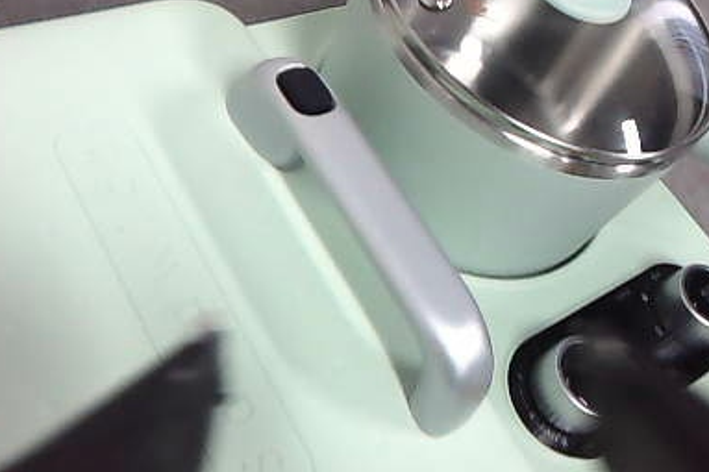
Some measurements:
Along its own axes, the gripper should go toward the lid at (x=550, y=10) by 55 mm to the right and 8 mm up.
In the pointing direction, the distance still to close between the jaws and the lid at (x=550, y=10) is 218 mm.
Ignoring sideways offset, the flat cover at (x=21, y=204) is ahead of the fingertips along the gripper's pointing direction by 145 mm.
For alignment with the flat cover at (x=21, y=204), the direction of travel is left.
